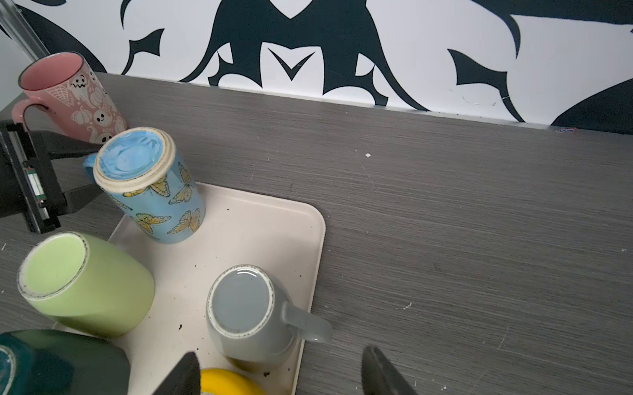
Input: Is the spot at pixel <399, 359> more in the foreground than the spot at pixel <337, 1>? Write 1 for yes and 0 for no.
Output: 1
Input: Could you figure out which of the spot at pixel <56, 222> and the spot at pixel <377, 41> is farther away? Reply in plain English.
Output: The spot at pixel <377, 41> is further.
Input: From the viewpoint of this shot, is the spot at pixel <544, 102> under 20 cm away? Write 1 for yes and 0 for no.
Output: 0
